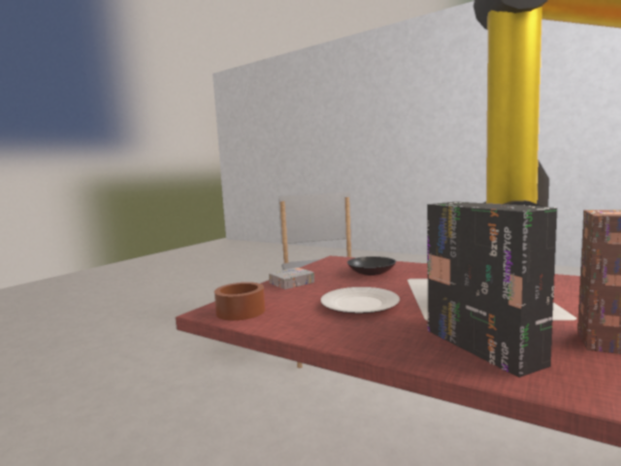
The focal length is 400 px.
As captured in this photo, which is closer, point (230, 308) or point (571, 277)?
point (230, 308)

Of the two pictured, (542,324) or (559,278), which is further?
(559,278)

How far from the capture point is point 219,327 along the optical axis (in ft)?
2.37

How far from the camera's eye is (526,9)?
0.61m

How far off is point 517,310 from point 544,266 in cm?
6.4

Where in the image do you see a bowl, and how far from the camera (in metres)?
(372,262), 1.094 metres

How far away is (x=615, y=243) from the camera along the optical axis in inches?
20.82

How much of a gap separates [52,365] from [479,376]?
2.40 m

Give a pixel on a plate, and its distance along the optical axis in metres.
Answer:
(360,299), 0.823 metres

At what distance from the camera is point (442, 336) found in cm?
62.2

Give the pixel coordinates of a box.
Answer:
[291,278]

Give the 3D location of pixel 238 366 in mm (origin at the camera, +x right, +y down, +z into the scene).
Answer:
(-375, 692, 2061)

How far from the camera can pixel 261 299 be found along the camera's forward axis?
0.78m

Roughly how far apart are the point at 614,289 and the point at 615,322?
4.7 cm

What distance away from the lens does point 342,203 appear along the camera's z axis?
232.8cm

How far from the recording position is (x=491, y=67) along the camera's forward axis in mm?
664

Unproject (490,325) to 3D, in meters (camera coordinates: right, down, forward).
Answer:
(0.241, 0.124, 0.532)

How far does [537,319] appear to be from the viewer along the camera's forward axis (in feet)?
1.64

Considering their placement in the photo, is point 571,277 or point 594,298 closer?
point 594,298

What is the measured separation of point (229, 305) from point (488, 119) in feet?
1.87
